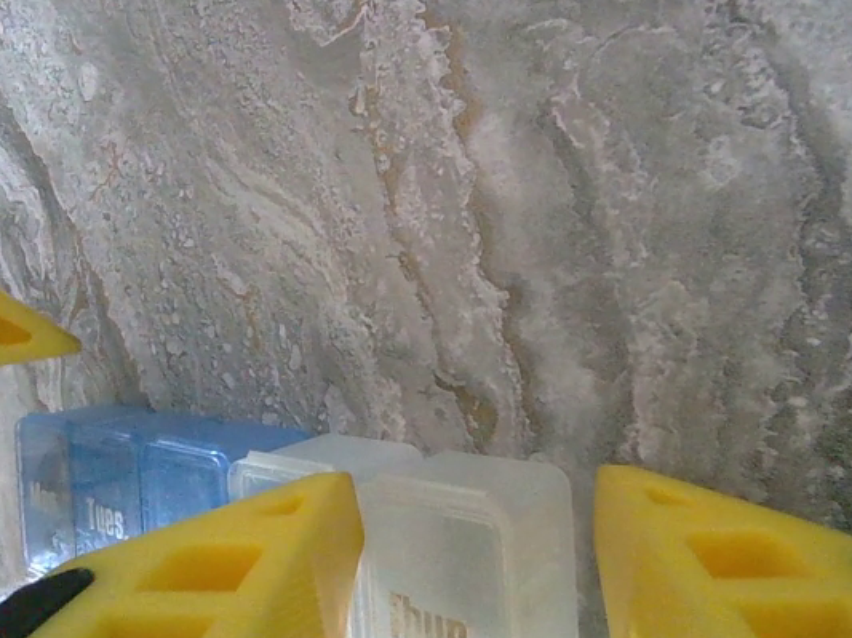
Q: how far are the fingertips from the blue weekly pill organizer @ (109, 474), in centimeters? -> Around 7.7 cm, I'd say.
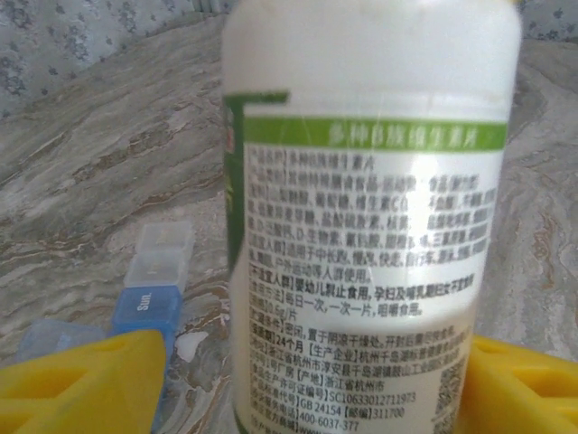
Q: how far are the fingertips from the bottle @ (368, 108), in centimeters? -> Around 7.0 cm, I'd say.
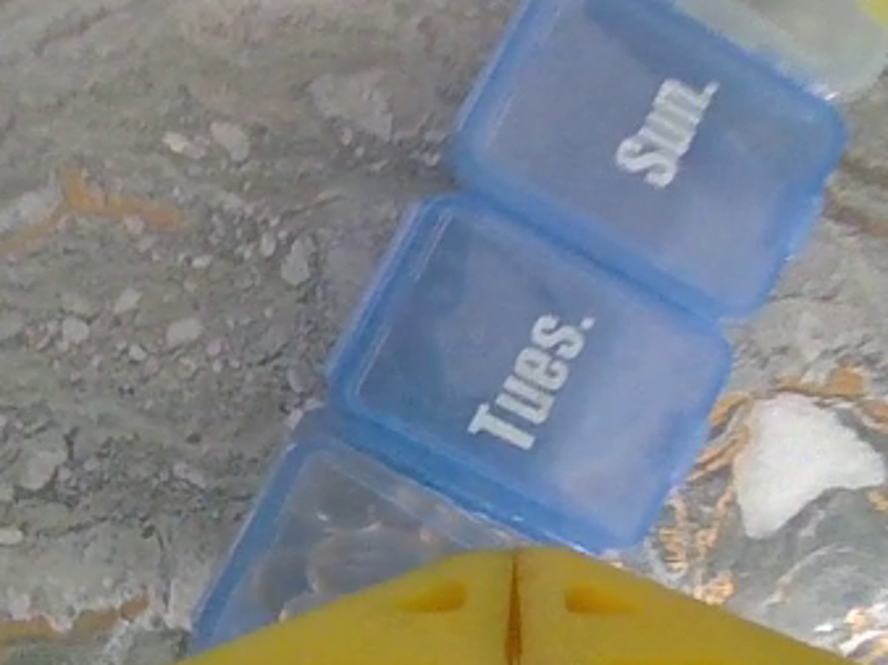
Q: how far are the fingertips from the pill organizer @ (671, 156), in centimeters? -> Around 4.9 cm, I'd say.
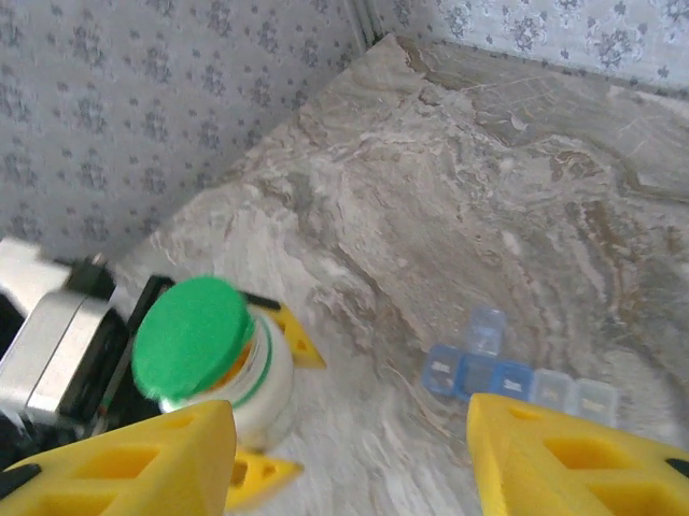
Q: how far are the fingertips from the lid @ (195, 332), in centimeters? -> Around 5.8 cm, I'd say.
